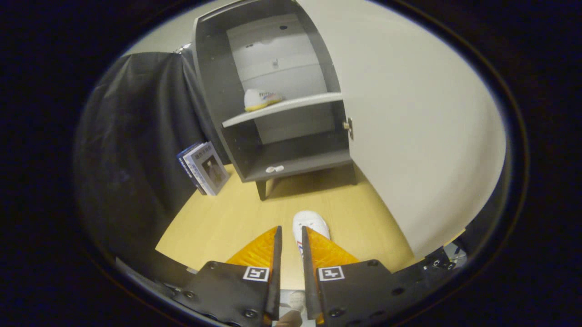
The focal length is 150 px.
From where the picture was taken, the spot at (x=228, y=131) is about 15.1 in away.
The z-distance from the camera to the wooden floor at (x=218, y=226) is 17.7 in.
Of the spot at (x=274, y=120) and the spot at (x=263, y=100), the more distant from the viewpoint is the spot at (x=274, y=120).
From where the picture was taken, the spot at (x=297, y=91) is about 21.3 in away.
